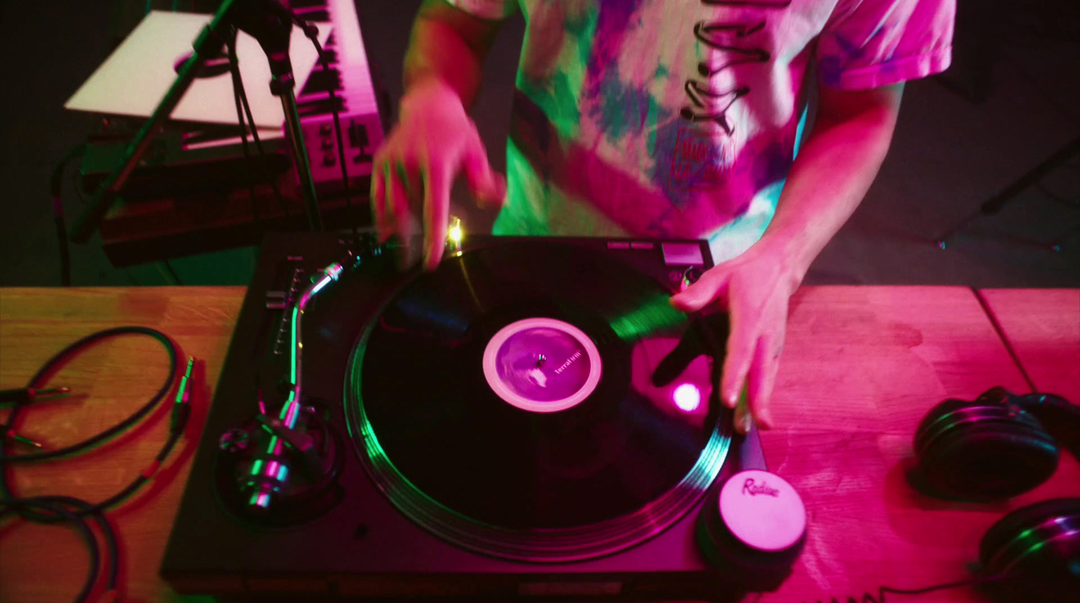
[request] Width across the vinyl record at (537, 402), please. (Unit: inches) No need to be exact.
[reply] Maybe 12 in.
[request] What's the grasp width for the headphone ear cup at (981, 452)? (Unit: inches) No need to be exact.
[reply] That'd be about 3 in.
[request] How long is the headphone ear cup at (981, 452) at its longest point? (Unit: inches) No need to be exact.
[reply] close to 4 in
